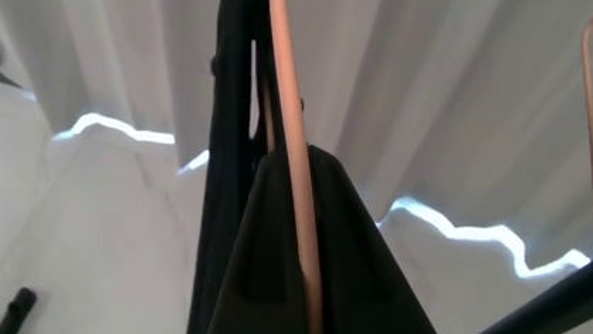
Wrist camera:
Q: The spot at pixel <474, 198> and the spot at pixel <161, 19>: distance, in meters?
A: 0.869
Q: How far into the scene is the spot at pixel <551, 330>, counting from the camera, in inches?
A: 9.9
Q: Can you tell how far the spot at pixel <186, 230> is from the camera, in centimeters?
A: 120.9
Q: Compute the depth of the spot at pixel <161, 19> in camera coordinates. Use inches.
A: 36.3
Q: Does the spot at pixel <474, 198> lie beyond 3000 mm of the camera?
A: No.
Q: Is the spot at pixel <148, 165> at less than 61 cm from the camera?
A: No.
